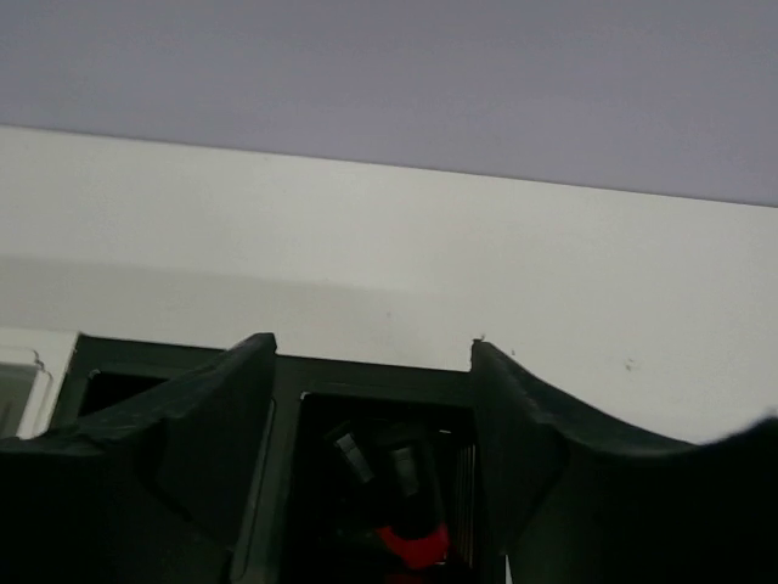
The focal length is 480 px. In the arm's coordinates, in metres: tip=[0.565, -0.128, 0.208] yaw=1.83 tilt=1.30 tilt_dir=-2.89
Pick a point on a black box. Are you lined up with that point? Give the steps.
Black box: at (376, 378)
Spot straight below the gripper: (371, 389)
Offset right in the picture ≈ 0.002 m
Offset up in the picture ≈ 0.004 m
Picture right, in the arm's axes = (cos(yaw), sin(yaw)) = (cos(1.83), sin(1.83)) = (-0.256, 0.967)
Picture up, in the arm's axes = (-sin(yaw), cos(yaw)) = (-0.967, -0.256)
Move = offset right × picture right + offset up × picture up = 0.002 × (-0.256, 0.967) + 0.004 × (-0.967, -0.256) = (-0.004, 0.001) m
Target = tip + move = (0.565, -0.128) + (-0.004, 0.001) = (0.561, -0.127) m
Length of the move = √((-0.004)² + 0.001²) = 0.004 m
Lined up (within 0.02 m)? 0.004 < 0.02, so yes
